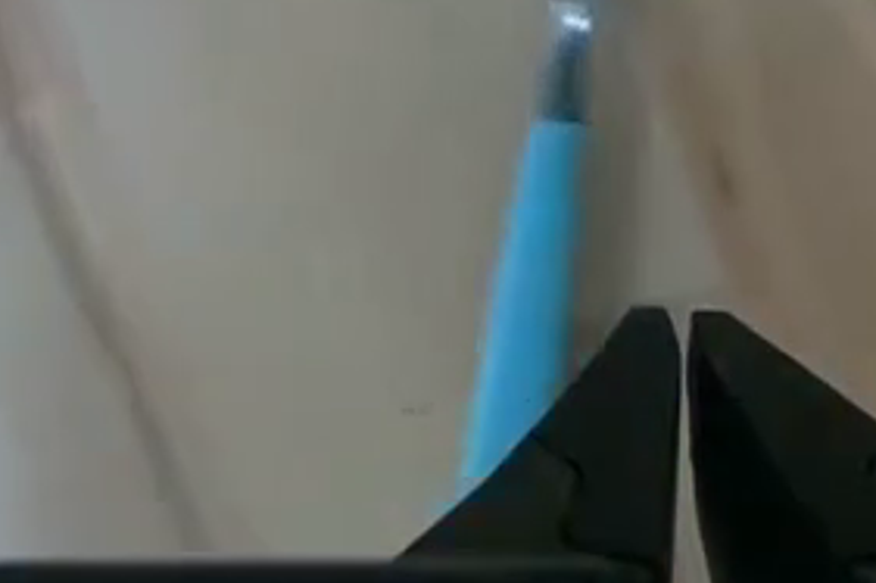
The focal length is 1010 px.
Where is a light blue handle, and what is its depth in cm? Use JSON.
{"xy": [522, 372], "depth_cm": 15.5}
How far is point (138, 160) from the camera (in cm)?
16.6
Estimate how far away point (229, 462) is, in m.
0.171
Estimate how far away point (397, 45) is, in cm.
15.9
